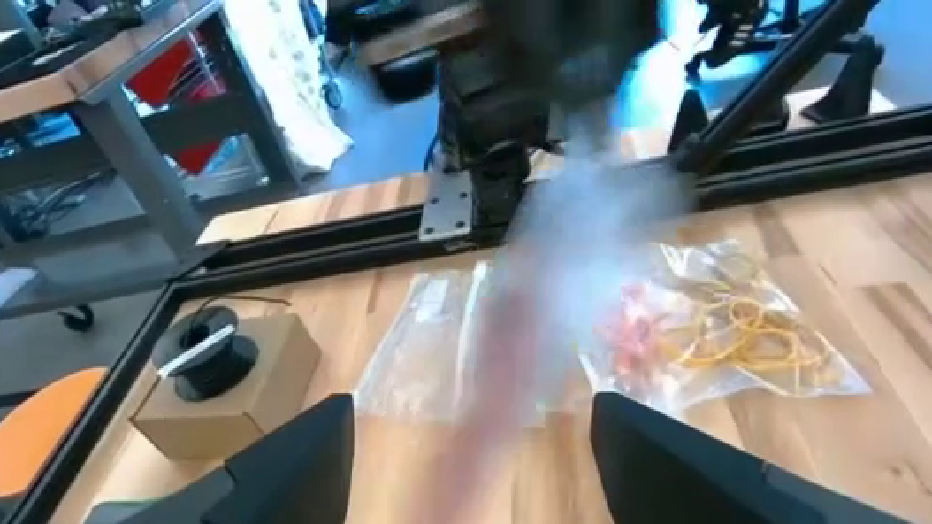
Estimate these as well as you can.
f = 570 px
jaw alignment to the cardboard box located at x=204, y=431: left by 7 in, then down by 6 in
the cardboard box along-axis offset from fingertips: 10 in
